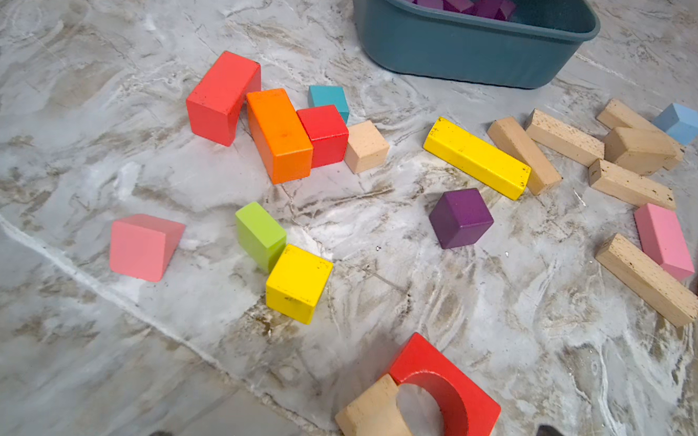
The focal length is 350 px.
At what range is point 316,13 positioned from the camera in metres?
0.389

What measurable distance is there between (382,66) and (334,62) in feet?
0.161

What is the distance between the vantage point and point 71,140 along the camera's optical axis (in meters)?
0.246

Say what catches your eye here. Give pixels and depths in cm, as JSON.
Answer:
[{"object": "lone purple brick", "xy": [461, 218], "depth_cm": 23.8}, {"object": "storage bin", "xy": [458, 51], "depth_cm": 34.2}]

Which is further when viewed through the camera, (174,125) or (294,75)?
(294,75)

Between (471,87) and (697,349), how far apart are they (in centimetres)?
28.4

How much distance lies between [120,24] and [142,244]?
0.217m

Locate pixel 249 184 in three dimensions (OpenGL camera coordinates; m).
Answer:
(-0.071, 0.021, -0.255)

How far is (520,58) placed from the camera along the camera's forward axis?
353 millimetres

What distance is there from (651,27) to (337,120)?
0.594 meters

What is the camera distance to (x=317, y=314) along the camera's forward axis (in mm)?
214

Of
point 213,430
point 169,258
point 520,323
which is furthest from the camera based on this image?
point 520,323

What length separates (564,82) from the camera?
421 millimetres

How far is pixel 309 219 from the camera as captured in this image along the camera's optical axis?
0.249 m

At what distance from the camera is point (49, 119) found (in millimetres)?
251

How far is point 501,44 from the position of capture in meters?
0.339

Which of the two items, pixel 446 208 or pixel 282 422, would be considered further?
pixel 446 208

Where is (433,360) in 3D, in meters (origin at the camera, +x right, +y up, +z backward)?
(0.045, -0.072, -0.184)
